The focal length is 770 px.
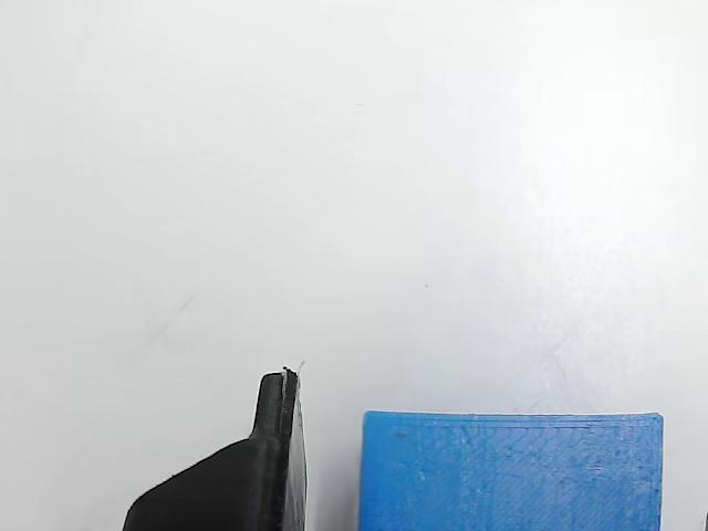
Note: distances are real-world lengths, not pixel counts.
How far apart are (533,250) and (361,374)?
58 mm

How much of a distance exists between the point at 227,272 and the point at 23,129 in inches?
3.55

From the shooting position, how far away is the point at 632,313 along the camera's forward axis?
200 mm

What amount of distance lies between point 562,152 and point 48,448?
0.17 m

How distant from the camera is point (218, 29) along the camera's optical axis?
231 mm

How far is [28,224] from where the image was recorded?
0.692 feet

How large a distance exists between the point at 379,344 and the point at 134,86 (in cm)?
11.3

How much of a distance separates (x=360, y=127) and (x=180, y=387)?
0.09 metres

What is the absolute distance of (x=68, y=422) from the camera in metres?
0.19

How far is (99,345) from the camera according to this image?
19.9 cm

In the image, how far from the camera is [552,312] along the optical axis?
0.20 metres

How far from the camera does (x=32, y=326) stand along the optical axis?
0.659 ft

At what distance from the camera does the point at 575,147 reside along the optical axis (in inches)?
8.53

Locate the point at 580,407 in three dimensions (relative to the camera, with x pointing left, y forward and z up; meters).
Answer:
(-0.054, 0.192, -0.037)

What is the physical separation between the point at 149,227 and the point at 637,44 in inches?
6.49

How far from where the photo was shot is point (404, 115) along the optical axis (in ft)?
0.72

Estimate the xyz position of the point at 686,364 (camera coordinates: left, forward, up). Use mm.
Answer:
(-87, 195, -27)

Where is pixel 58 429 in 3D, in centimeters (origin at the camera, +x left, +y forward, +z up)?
(8.8, 19.1, -4.5)
